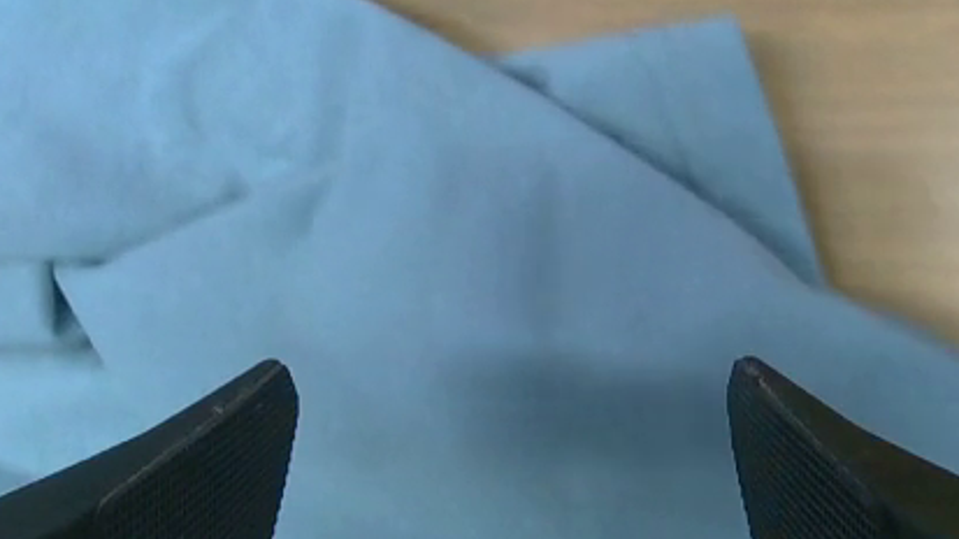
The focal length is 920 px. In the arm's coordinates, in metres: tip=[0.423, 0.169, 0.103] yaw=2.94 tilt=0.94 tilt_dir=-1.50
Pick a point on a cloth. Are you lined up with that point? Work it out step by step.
Cloth: at (114, 163)
Going straight down, the gripper lands at: (603, 353)
Offset right in the image ≈ -0.141 m
Offset up in the image ≈ 0.050 m
Image right, in the arm's axes = (cos(yaw), sin(yaw)) = (cos(2.94), sin(2.94)) = (-0.980, 0.200)
Image up, in the arm's axes = (-sin(yaw), cos(yaw)) = (-0.200, -0.980)
Move = offset right × image right + offset up × image up = -0.141 × (-0.980, 0.200) + 0.050 × (-0.200, -0.980) = (0.128, -0.077) m
Goal = tip + move = (0.423, 0.169) + (0.128, -0.077) = (0.551, 0.092) m
Length of the move = √(0.128² + (-0.077)²) = 0.149 m
Lined up (within 0.02 m)? 0.149 ≥ 0.02, so no
